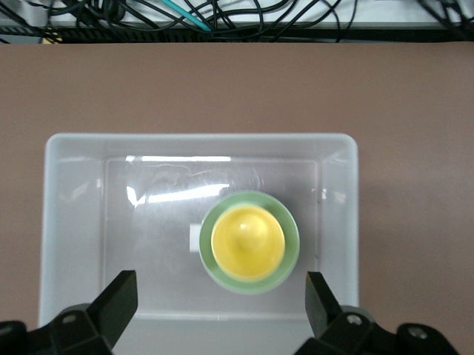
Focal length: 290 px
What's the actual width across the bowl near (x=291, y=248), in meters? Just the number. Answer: 0.117
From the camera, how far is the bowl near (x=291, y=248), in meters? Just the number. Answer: 0.334
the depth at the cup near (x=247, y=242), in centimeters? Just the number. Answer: 30.8
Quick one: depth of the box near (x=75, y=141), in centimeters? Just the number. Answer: 30.9
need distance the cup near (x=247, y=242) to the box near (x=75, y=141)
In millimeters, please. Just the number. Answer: 216
